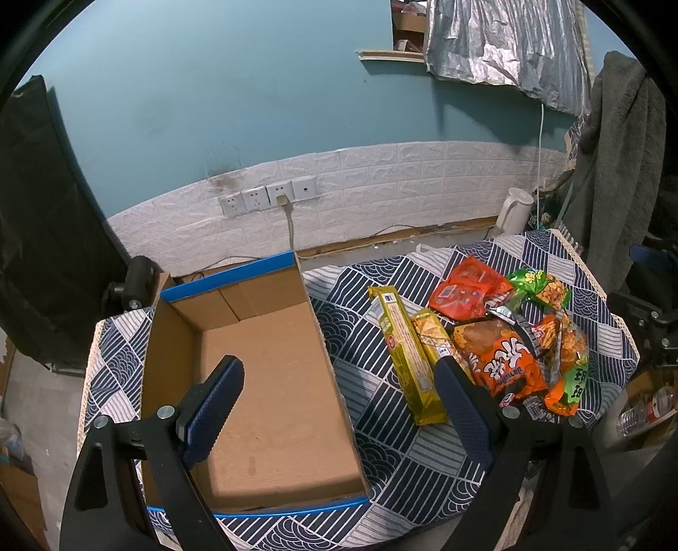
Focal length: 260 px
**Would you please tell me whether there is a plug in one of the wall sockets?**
Yes, a plug with a cable is in one of the wall sockets.

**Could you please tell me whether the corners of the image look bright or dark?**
Dark, nearly black

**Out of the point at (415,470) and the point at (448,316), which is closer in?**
the point at (415,470)

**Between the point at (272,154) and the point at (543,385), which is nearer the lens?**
the point at (543,385)

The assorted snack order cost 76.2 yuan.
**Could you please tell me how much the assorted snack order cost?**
The assorted snack order cost 76.2 yuan.

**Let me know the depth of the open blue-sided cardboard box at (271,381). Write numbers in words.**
thirty-five centimetres

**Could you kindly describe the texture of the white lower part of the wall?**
A raised brick-like texture

